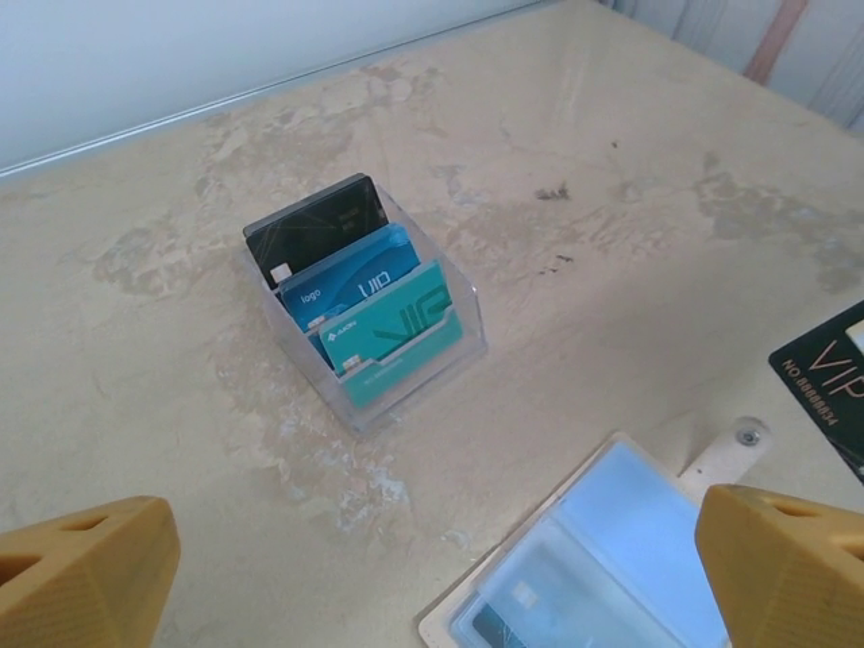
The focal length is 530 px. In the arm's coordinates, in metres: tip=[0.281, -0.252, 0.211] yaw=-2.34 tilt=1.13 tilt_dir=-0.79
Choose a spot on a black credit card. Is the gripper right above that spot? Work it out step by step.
Black credit card: pixel (313, 228)
Where the gripper would land: below the picture
Error right in the picture ≈ -0.065 m
Error up in the picture ≈ 0.211 m
Picture right, in the arm's axes = (cos(yaw), sin(yaw)) = (cos(-2.34), sin(-2.34)) = (-0.696, -0.718)
Picture up, in the arm's axes = (-sin(yaw), cos(yaw)) = (0.718, -0.696)
Move = error right * picture right + error up * picture up = -0.065 * (-0.696, -0.718) + 0.211 * (0.718, -0.696) = (0.197, -0.100) m
Target = tip + move = (0.281, -0.252) + (0.197, -0.100) = (0.478, -0.352) m
Length of the move = sqrt(0.197^2 + (-0.100)^2) = 0.221 m
Lined up (within 0.02 m)? 0.221 >= 0.02, so no
